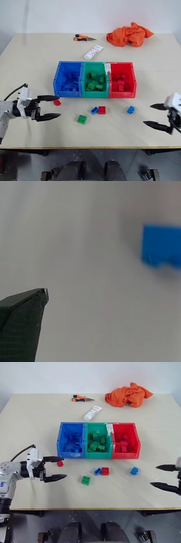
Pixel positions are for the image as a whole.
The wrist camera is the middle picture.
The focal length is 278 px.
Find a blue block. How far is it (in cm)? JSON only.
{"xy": [168, 245], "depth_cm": 16.7}
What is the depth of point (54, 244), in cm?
18.9
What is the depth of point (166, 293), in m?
0.17
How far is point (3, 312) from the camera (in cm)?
7.3
